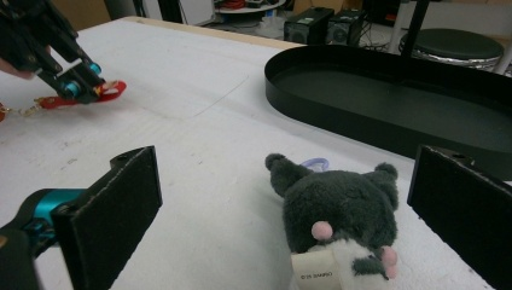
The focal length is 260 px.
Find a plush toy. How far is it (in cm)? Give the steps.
Position in the image: (339, 206)
Endpoints: (284, 221), (395, 223)
Size in the image = √((395 - 284)² + (223 - 221)²) = 111 px
Actual size ≈ 6.0 cm
Distance from the camera = focal length × actual size / size in the image = 260 × 6.0 / 111 = 14.1 cm
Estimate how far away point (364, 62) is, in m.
0.35
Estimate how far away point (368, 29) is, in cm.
211.7
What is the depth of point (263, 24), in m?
2.26
